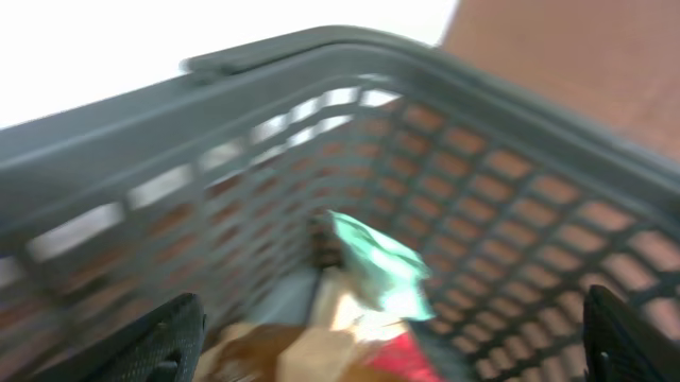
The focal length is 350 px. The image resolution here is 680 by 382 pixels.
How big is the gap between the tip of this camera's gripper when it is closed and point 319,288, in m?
0.269

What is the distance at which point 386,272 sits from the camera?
0.297 meters

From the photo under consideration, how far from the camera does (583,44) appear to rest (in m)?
0.637

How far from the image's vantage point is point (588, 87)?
0.661 meters

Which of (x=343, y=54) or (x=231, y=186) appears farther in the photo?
(x=343, y=54)

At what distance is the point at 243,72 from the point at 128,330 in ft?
0.464

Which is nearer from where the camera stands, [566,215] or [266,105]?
[266,105]

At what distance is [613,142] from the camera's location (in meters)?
0.213

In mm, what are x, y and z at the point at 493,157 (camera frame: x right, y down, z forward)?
(113, -26, 258)

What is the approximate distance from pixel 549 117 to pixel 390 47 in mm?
119

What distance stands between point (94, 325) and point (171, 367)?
0.121 meters

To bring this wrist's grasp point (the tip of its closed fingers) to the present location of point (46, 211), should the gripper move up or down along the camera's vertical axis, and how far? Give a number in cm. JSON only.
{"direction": "up", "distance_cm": 2.6}

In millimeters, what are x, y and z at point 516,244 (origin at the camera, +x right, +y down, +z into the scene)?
(136, 41, 269)

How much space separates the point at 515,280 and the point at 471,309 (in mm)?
56

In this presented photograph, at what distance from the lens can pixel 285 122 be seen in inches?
8.81

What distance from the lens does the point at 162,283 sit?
0.197 m

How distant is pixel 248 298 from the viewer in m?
0.314

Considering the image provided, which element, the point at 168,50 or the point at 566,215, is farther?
the point at 168,50

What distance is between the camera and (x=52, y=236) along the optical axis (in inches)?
5.53

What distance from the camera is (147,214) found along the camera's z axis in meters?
0.163

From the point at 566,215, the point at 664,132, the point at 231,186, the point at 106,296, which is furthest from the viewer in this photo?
the point at 664,132

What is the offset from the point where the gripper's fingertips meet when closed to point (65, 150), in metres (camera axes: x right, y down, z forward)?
(-0.101, -0.049, 0.031)

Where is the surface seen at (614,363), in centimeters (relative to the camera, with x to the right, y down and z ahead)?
(5.3, 3.4, 6.7)

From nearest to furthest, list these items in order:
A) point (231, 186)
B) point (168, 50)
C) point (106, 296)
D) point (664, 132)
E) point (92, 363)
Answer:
point (92, 363), point (106, 296), point (231, 186), point (168, 50), point (664, 132)

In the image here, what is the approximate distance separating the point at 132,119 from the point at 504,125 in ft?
0.725

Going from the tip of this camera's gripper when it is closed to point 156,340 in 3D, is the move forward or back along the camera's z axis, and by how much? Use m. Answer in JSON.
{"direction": "back", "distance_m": 0.020}

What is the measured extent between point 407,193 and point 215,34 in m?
0.254
